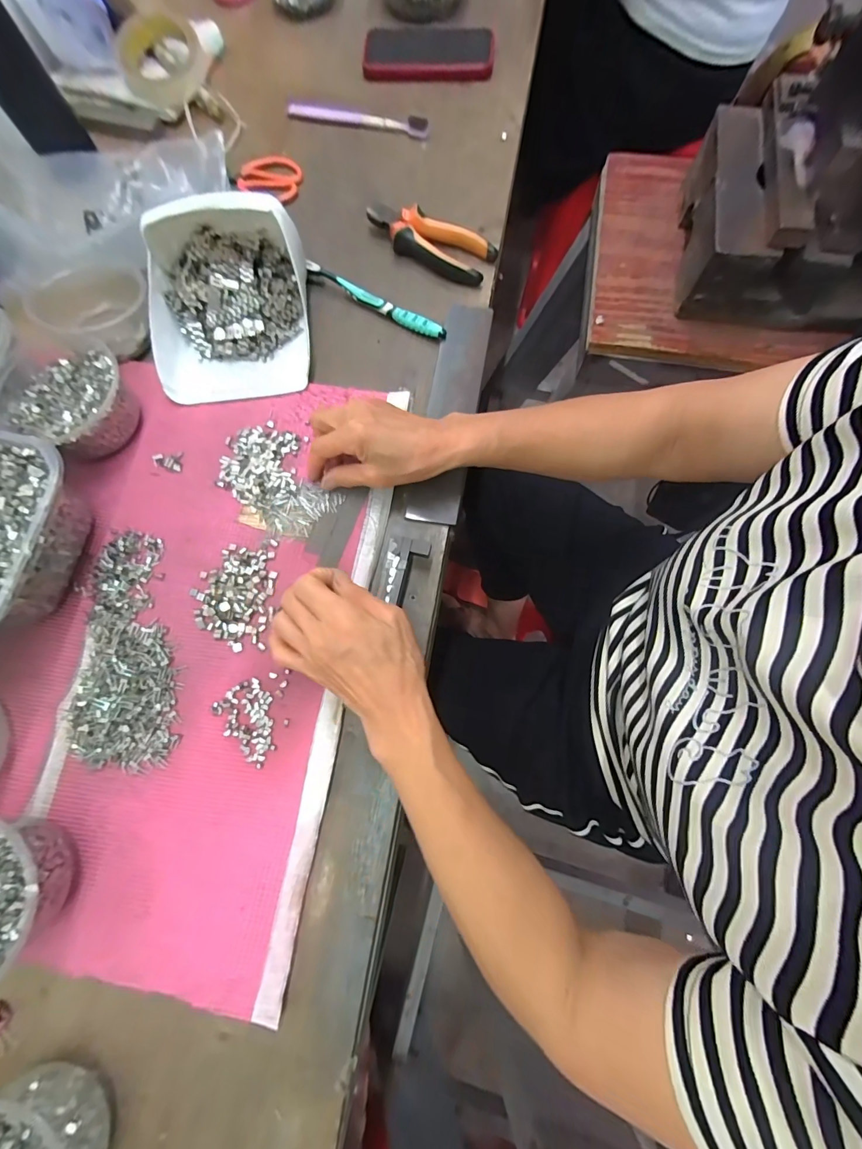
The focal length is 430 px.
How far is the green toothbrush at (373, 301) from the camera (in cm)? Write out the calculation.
Edges: (306, 270), (446, 338)
True span parallel to the image plane ≈ 16.8 cm
Apparent span = √((446 - 306)² + (338 - 270)²) = 156 px
Depth = focal length × true span / apparent span = 430 × 16.8 / 156 = 46.3 cm
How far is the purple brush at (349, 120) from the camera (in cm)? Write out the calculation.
Edges: (287, 106), (428, 129)
True span parallel to the image plane ≈ 18.0 cm
Apparent span = √((428 - 287)² + (129 - 106)²) = 143 px
Depth = focal length × true span / apparent span = 430 × 18.0 / 143 = 54.1 cm
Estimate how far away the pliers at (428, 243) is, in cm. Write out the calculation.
Edges: (375, 205), (493, 264)
True span parallel to the image plane ≈ 14.8 cm
Apparent span = √((493 - 375)² + (264 - 205)²) = 132 px
Depth = focal length × true span / apparent span = 430 × 14.8 / 132 = 48.2 cm
